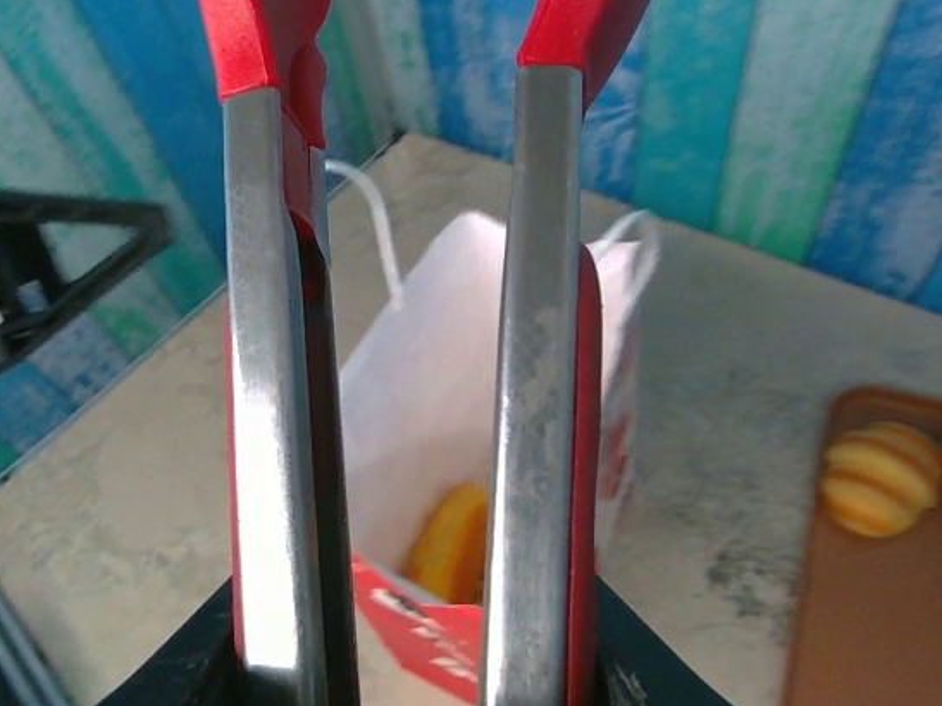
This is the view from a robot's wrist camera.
Approach-axis distance from fingertips to the bag @ (419, 379), please.
28.5 centimeters

how much to nudge the hand left or right for the bag @ (419, 379)
right 0.5 centimeters

